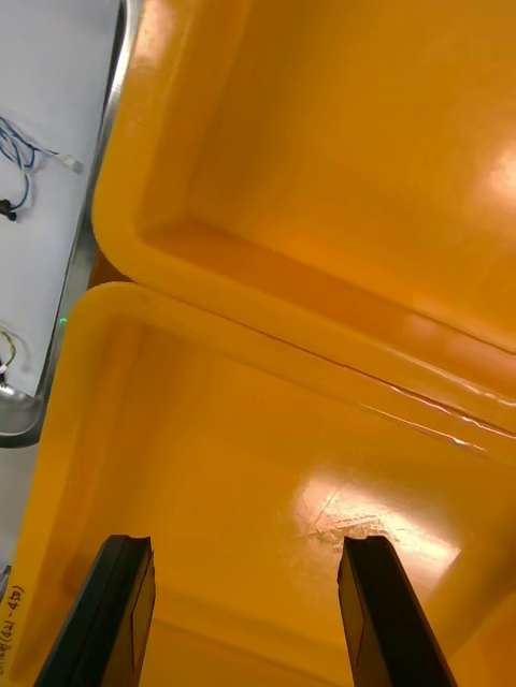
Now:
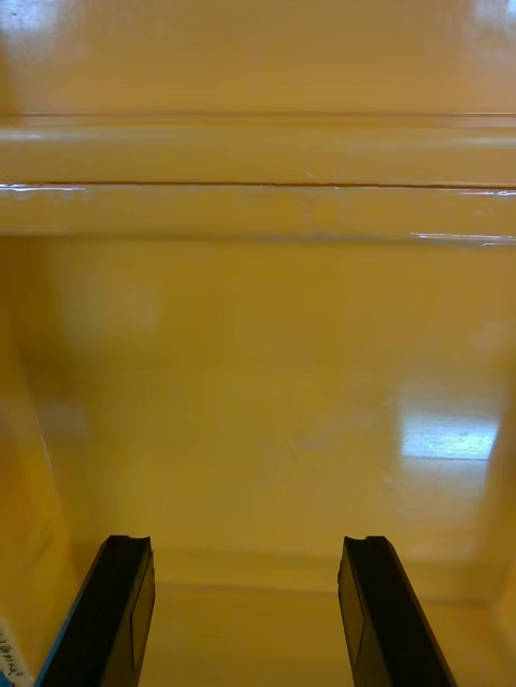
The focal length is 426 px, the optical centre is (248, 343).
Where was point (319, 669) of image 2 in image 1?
out of view
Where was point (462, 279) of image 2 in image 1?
[492, 465]
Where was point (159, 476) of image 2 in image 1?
[188, 527]
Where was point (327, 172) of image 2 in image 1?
[481, 414]
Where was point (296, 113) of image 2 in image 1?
[434, 320]
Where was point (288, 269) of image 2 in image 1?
[376, 415]
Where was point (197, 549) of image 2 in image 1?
[186, 595]
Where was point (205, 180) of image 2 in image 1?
[402, 389]
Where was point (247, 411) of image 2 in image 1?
[290, 502]
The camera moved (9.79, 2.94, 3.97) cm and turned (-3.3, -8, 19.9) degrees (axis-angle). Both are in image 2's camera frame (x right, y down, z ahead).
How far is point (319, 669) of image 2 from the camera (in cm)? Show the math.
Same point in image 1: out of view, so can't triangulate
Estimated depth: about 26.6 cm
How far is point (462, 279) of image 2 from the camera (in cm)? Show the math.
Same point in image 1: (492, 465)
Lens distortion: small
Without the rotation = (492, 465) rotated by (3.3, 8, -19.9) degrees = (601, 341)
Shift in x = 601 - 462 = 139 px
Pixels from centre = 601 - 248 = 353 px
Depth = (focal length * move right - pixels from centre * move ahead) / shift = (426 * 9.79 - 353 * 3.97) / 139 = (4170.54 - 1401.41) / 139 = 2769.13 / 139 = 19.9 cm
